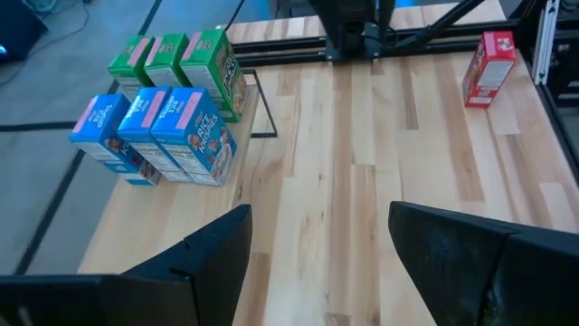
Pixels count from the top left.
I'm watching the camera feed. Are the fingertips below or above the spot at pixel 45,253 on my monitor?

In the photo, the fingertips are above the spot at pixel 45,253.

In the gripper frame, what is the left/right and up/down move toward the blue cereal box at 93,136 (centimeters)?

Move the gripper 24.1 centimeters left and 2.7 centimeters down.

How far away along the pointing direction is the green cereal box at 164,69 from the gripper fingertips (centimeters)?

30.7 centimeters from the fingertips.

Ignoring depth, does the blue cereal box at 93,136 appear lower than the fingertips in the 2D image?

No.

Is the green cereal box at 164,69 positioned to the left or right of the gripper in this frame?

My answer: left.

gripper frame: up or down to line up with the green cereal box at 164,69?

Move up.

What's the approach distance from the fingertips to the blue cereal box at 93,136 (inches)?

About 9.1 inches along the axis.

